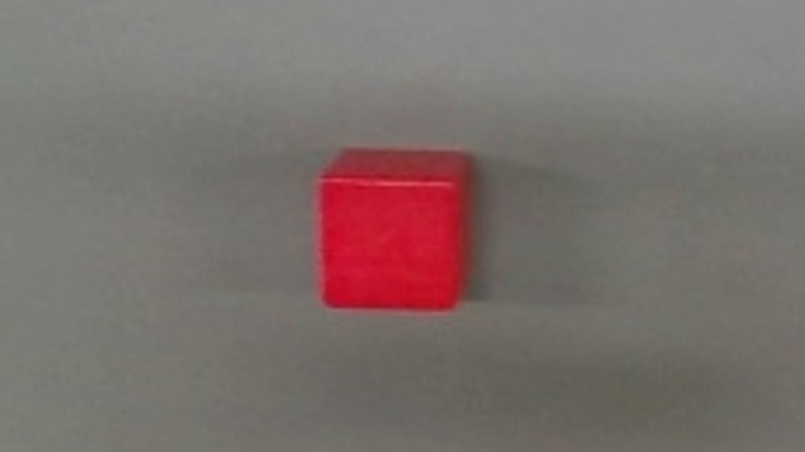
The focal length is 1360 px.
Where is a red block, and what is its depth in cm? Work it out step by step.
Position in the image: (397, 201)
Opposite edges: (321, 226), (468, 232)
Size in the image = sqrt((468 - 321)**2 + (232 - 226)**2) = 147 px
Real size ~ 5.2 cm
Depth = focal length * real size / size in the image = 1360 * 5.2 / 147 = 48.1 cm
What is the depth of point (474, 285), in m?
0.538
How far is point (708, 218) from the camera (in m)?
0.530
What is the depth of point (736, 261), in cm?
53.4
